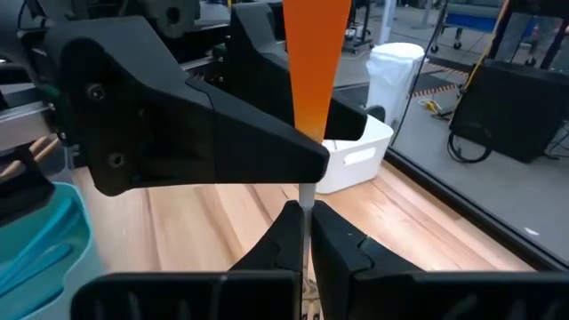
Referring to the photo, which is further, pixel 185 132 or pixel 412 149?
pixel 412 149

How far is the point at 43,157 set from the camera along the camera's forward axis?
1.280ft

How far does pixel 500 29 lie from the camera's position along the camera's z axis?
8.859 feet

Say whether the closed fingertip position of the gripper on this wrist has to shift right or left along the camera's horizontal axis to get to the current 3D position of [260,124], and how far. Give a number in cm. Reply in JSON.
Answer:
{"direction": "left", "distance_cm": 1.7}

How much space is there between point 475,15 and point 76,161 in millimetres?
4471

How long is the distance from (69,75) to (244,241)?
0.31 metres

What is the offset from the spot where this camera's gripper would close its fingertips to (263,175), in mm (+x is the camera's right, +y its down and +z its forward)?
(-17, -14, -13)

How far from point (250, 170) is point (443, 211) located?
40.2cm

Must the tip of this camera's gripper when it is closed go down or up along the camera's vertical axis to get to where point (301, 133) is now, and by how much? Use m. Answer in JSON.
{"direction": "up", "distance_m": 0.027}

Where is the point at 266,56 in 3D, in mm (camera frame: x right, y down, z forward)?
(-7, -46, 126)

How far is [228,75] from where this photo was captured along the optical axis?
0.14 meters

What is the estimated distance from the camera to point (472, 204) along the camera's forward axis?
39.6cm

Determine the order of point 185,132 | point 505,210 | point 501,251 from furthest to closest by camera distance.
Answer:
1. point 505,210
2. point 501,251
3. point 185,132

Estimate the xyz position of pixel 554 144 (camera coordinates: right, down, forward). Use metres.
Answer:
(2.015, -0.130, 2.102)

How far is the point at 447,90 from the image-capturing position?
3.15 meters

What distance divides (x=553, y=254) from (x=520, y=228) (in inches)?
60.60

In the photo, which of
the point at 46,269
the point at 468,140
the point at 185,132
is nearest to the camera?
the point at 185,132

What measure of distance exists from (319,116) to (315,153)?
0.01 meters

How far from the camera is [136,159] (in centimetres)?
10.3

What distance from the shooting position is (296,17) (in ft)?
0.21

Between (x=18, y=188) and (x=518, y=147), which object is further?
(x=518, y=147)

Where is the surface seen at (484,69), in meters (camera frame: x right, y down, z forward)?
(1.402, -0.637, 1.962)

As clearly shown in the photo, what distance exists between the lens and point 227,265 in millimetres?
328

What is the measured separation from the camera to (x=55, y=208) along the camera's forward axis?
31.8cm

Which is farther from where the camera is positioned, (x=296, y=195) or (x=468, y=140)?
(x=468, y=140)

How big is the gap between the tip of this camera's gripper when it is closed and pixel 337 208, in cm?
31.2

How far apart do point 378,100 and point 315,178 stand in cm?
232.3
